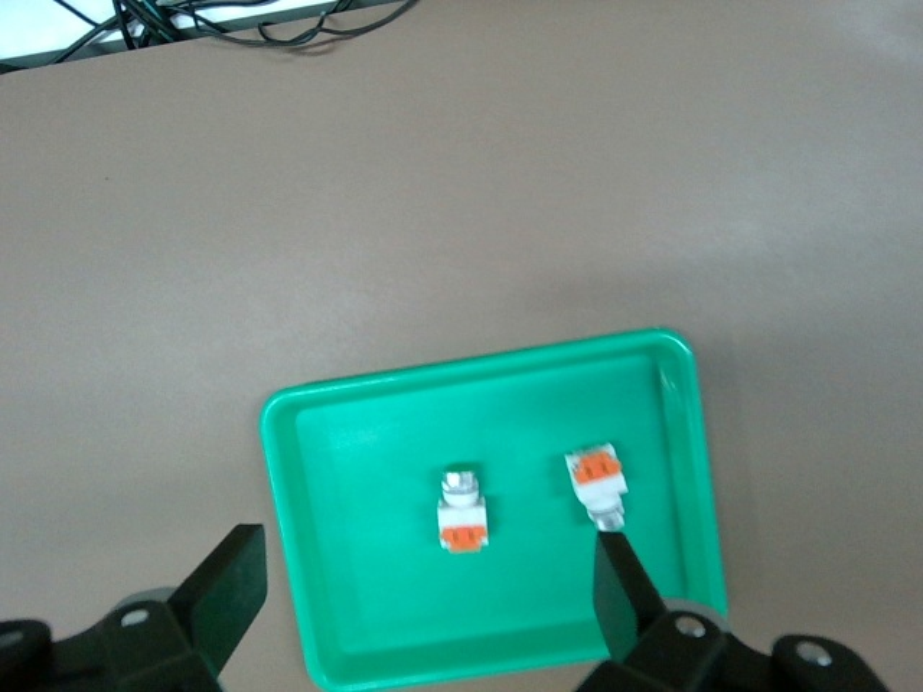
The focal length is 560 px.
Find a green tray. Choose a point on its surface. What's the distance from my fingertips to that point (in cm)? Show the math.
Where the fingertips would meet: pixel (431, 563), depth: about 16.4 cm
Green tray: pixel (395, 611), depth: about 46.2 cm
Forward = object depth - fingertip depth = 46.2 - 16.4 = 29.8 cm
Right of the fingertips: about -4.8 cm
Down from the fingertips: about 15.3 cm
Total distance = sqrt(forward^2 + right^2 + down^2) = sqrt(29.8^2 + (-4.8)^2 + 15.3^2) = 33.8 cm
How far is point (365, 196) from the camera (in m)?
0.44
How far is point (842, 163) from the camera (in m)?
0.44
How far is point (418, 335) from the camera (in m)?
0.45
